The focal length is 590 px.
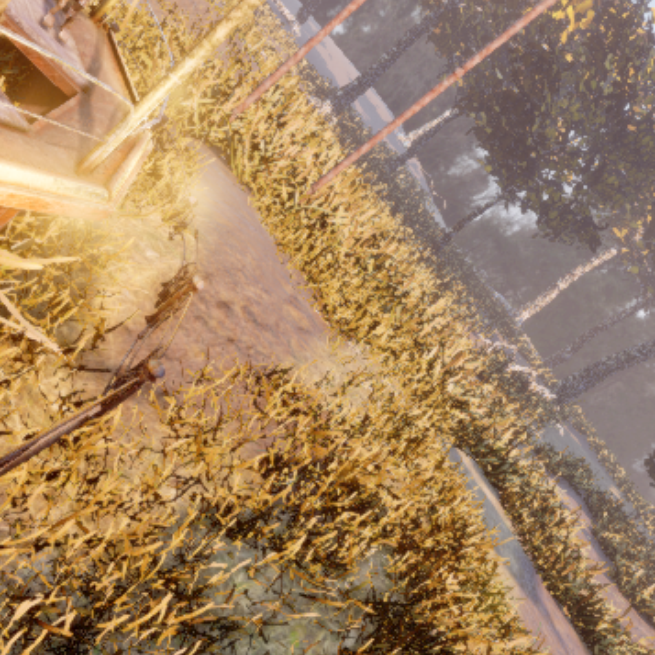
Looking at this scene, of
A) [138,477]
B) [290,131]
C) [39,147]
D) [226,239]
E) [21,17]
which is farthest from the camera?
[290,131]

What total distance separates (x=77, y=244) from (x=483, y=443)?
10.4 m

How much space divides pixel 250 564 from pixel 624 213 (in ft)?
185

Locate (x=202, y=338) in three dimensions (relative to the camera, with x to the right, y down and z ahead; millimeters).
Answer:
(-1491, 150, 6819)

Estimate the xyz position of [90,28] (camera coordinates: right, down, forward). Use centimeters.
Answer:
(-268, -329, 676)

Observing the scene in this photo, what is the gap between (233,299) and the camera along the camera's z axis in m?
7.74

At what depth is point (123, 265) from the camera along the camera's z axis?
6466 millimetres

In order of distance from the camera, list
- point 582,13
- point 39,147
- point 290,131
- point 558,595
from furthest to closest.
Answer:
point 582,13 > point 290,131 > point 558,595 > point 39,147

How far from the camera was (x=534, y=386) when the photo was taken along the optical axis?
36.0m

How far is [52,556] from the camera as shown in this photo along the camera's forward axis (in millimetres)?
3770

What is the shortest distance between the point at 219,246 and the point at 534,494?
11.9 m

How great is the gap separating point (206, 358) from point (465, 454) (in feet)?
27.3

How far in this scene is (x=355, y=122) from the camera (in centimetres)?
5937

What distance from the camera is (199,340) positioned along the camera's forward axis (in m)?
6.75

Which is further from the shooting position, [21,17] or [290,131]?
[290,131]

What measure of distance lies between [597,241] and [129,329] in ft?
130

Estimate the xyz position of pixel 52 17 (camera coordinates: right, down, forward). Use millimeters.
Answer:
(-2600, -2860, 5640)

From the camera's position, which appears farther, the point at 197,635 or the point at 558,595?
the point at 558,595

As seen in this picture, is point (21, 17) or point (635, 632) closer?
point (21, 17)

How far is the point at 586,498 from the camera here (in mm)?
27707

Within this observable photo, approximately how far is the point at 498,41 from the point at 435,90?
1.24 meters

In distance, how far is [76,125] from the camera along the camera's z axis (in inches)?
192

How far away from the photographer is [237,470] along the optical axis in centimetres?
561
